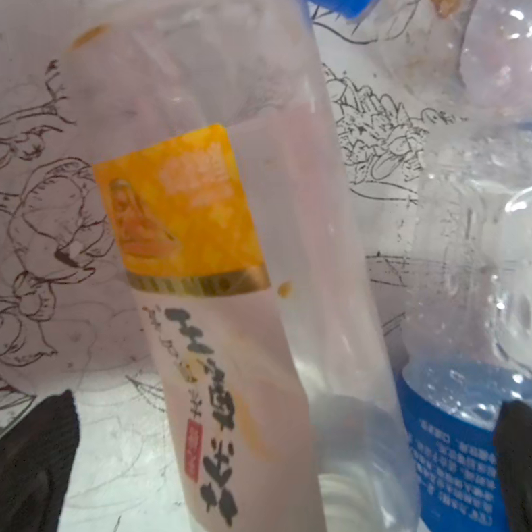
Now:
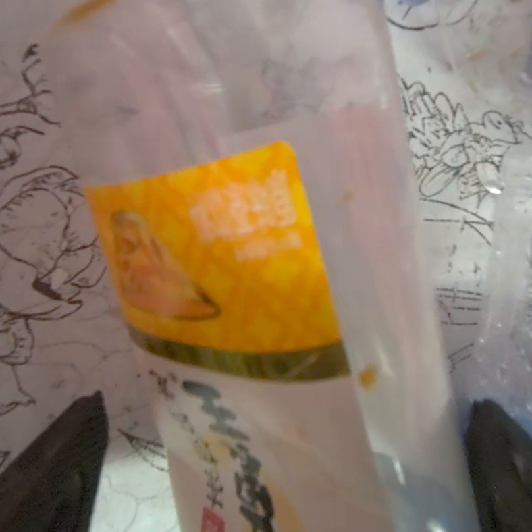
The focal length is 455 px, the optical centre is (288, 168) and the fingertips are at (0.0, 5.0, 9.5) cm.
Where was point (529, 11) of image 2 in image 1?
[454, 26]
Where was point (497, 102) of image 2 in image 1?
[431, 100]
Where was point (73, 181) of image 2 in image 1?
[86, 169]
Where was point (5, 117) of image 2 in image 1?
[32, 118]
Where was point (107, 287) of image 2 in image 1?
[114, 255]
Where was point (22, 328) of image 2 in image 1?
[46, 290]
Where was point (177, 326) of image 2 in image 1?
[156, 264]
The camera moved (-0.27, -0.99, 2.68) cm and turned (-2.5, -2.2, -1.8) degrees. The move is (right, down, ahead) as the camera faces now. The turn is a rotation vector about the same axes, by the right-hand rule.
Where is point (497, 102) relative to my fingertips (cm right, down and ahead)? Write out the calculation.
Same point in image 1: (431, 100)
Lens distortion: small
Without the rotation = (431, 100) rotated by (2.5, 2.2, 1.8) degrees = (454, 83)
Shift in x = 454 - 497 = -43 px
Pixels from centre = 454 - 288 = 166 px
Depth = (focal length * move right - pixels from centre * move ahead) / shift = (455 * (-0.27) - 166 * 2.68) / (-43) = (-122.85 - 444.88) / (-43) = -567.73 / (-43) = 13.2 cm
Right of the camera = (x - centre x) * depth / focal length = (497 - 288) * 13.2 / 455 = 6.1 cm
Down from the camera = (y - centre y) * depth / focal length = (102 - 168) * 13.2 / 455 = -1.9 cm
Offset = (right, down, depth) - fingertips = (6.1, -1.9, 13.2) - (0.0, 5.0, 9.5) = (6.1, -6.9, 3.7) cm
Between the fingers? no
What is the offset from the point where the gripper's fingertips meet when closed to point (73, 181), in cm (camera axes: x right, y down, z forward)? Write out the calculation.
Same point in image 1: (86, 169)
Lens distortion: small
Without the rotation = (86, 169) rotated by (2.5, 2.2, 1.8) degrees = (107, 143)
Shift in y = 143 - 181 = -38 px
Pixels from centre = 143 - 168 = -25 px
Depth = (focal length * move down - pixels from centre * move ahead) / shift = (455 * (-0.99) - (-25) * 2.68) / (-38) = (-450.45 - (-67)) / (-38) = -383.45 / (-38) = 10.1 cm
Right of the camera = (x - centre x) * depth / focal length = (73 - 288) * 10.1 / 455 = -4.8 cm
Down from the camera = (y - centre y) * depth / focal length = (181 - 168) * 10.1 / 455 = 0.3 cm
Offset = (right, down, depth) - fingertips = (-4.8, 0.3, 10.1) - (0.0, 5.0, 9.5) = (-4.8, -4.7, 0.6) cm
Between the fingers? no
